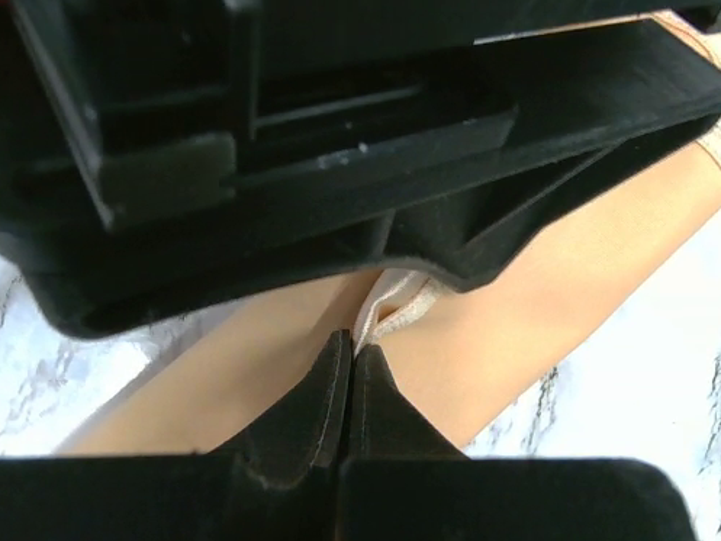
distance camera to the spot at (608, 269): 15 centimetres
the spot at (689, 125) depth from viewpoint: 9 centimetres
closest to lens, the spot at (343, 451) or the spot at (443, 518): the spot at (443, 518)
depth reading for the spot at (592, 86): 8 centimetres
the spot at (578, 42) depth value: 8 centimetres
point-to-point distance the spot at (443, 518)–the spot at (689, 125): 9 centimetres
est. distance the spot at (498, 525) to the spot at (343, 451): 5 centimetres
